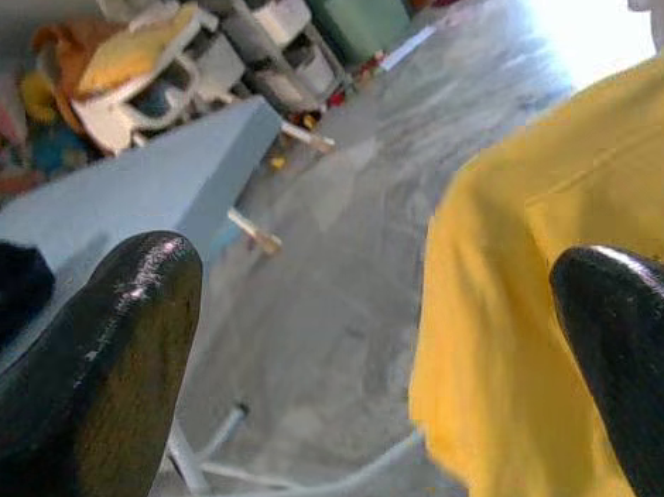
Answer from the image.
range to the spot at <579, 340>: 93 millimetres
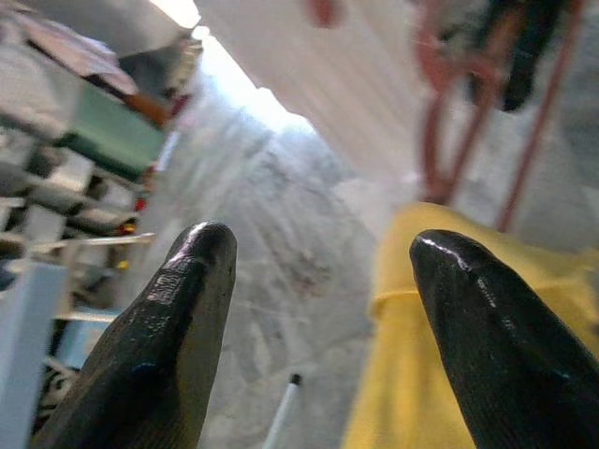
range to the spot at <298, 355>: 1088 millimetres
